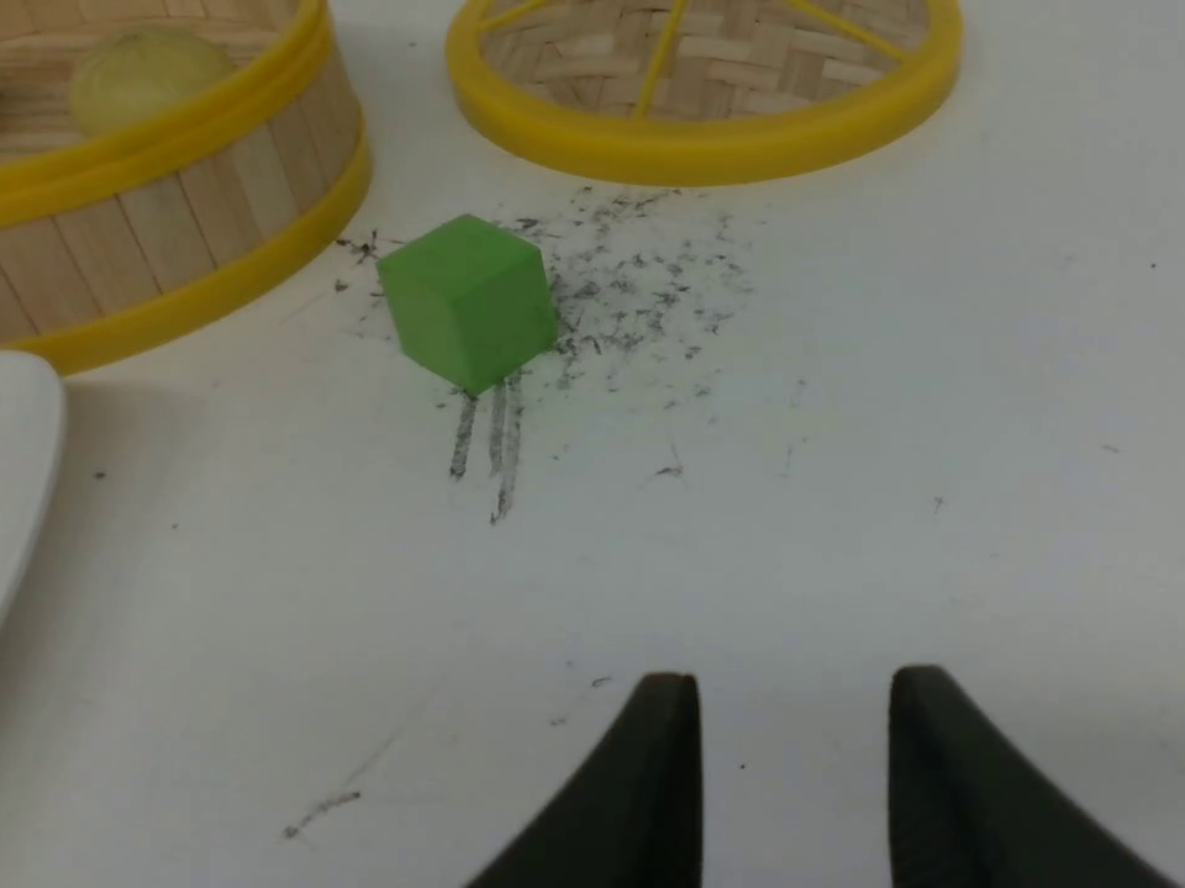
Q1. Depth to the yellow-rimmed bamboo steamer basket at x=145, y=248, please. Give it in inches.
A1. 13.2

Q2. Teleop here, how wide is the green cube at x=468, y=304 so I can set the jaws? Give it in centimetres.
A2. 5.2

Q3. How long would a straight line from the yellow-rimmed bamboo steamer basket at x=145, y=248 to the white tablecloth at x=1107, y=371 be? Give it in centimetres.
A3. 28.8

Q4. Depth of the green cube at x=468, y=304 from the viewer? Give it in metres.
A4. 0.313

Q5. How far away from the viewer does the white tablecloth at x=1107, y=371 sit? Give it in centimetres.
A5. 32.9

